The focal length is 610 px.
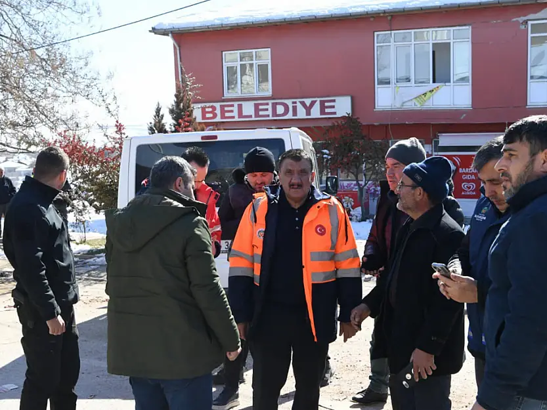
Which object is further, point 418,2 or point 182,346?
point 418,2

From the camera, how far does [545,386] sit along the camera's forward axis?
221 centimetres

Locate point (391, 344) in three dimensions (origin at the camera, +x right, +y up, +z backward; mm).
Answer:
(648, -772, -3395)

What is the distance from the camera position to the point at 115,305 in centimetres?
322

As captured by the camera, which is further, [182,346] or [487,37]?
[487,37]

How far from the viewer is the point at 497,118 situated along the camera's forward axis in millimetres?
20443

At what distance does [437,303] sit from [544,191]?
114 cm

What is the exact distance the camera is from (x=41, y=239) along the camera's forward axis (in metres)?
3.77

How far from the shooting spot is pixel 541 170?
7.48 feet

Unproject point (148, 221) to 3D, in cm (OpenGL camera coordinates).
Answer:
(-63, -8, -308)

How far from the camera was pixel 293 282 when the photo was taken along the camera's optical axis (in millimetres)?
3680

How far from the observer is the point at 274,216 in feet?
12.3

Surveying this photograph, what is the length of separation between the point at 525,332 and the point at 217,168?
4.64m

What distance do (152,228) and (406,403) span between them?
164 centimetres

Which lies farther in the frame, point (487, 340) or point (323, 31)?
point (323, 31)

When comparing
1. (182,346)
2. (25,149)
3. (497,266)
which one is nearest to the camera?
(497,266)

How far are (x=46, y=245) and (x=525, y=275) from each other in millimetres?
2847

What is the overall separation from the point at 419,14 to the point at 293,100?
16.6ft

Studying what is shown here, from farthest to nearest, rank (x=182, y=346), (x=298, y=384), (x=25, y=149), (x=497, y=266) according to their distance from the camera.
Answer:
(x=25, y=149) → (x=298, y=384) → (x=182, y=346) → (x=497, y=266)

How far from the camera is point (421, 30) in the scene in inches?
819

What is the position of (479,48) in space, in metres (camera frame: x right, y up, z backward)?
(6.77, 5.16, -20.27)

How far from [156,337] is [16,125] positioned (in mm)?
15370

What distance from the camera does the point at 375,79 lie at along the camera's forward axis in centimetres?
2124
